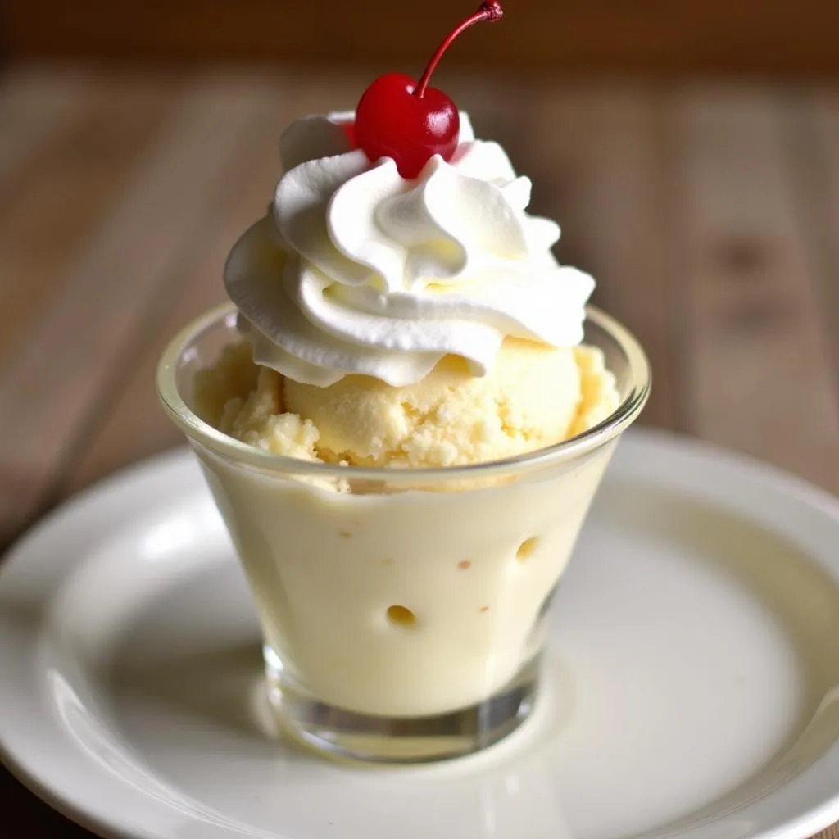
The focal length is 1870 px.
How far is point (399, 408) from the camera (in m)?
0.331
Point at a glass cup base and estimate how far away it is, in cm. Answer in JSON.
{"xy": [398, 730], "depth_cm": 35.5}
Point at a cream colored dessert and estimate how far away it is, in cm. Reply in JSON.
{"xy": [402, 399], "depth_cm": 33.1}
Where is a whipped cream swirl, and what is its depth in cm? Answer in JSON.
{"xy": [396, 264], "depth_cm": 33.2}
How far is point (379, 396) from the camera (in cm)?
33.1
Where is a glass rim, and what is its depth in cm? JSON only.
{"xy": [401, 473], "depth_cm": 31.6}
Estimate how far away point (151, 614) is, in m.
0.395
